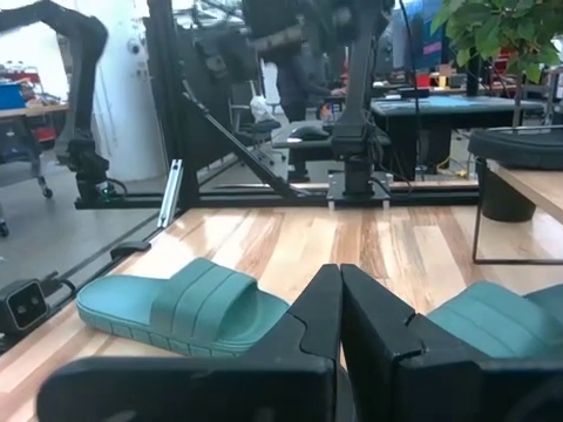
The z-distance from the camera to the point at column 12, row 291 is 42.5 centimeters.
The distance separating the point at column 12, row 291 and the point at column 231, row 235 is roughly 32.9 centimeters.
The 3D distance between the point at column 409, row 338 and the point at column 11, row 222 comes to 392.2 centimeters.
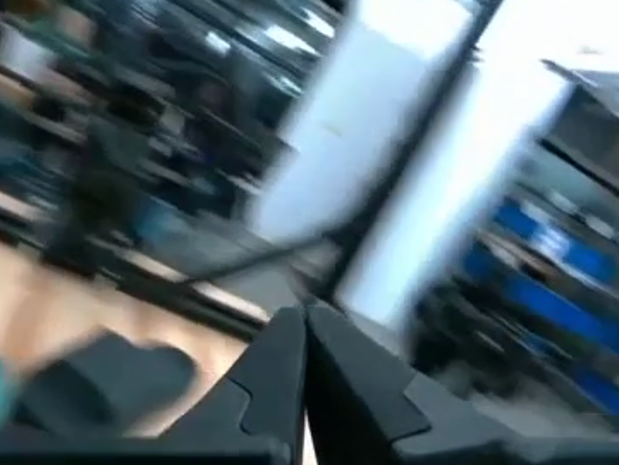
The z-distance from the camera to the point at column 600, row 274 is 424.8 centimeters.
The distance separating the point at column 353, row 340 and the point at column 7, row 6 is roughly 412.2 centimeters.
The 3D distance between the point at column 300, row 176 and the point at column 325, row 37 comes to 103.7 centimeters.
